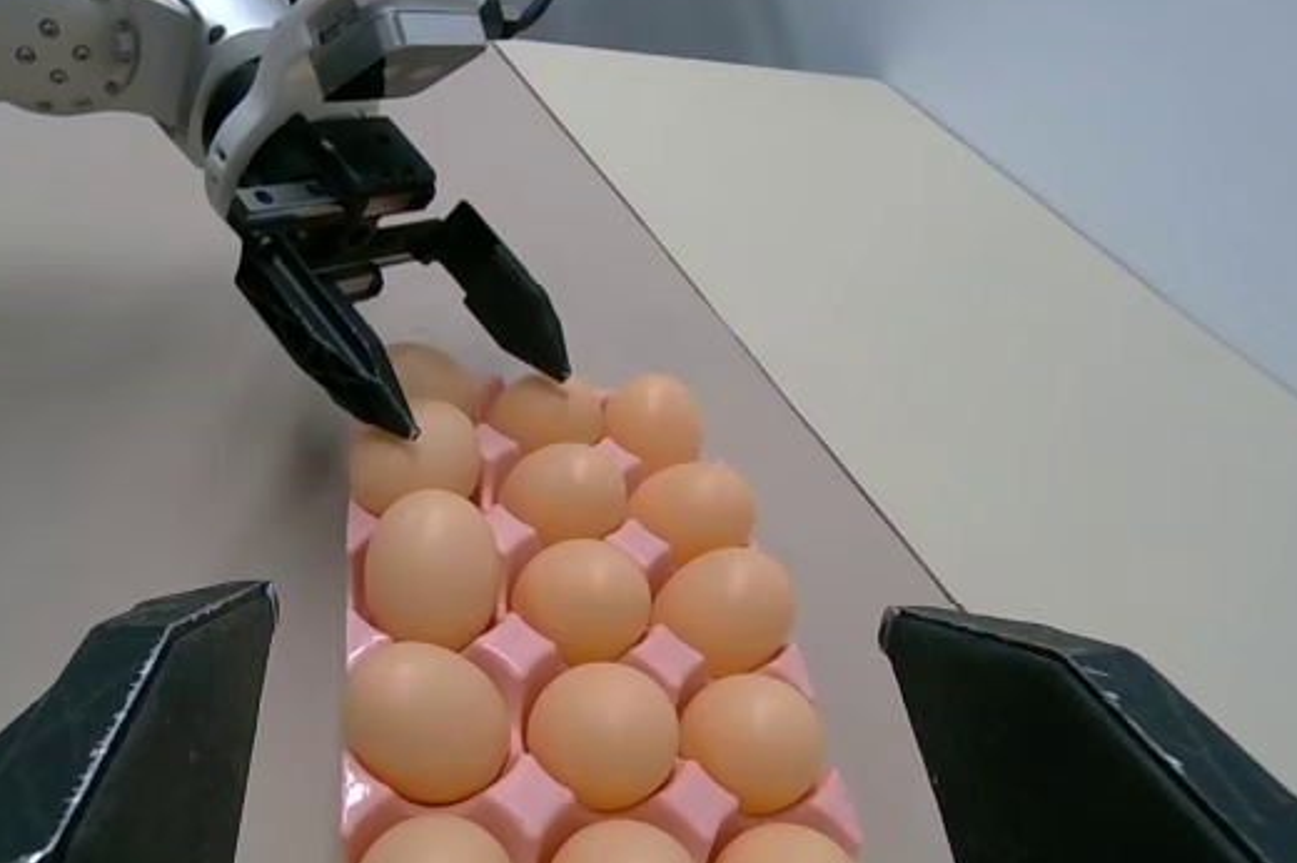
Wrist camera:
<question>Camera-to-loose eggs range?</question>
<answer>Somewhere near 10.0 inches.</answer>
<question>Is the loose eggs's width bigger than 3 inches? (yes/no)</question>
<answer>no</answer>
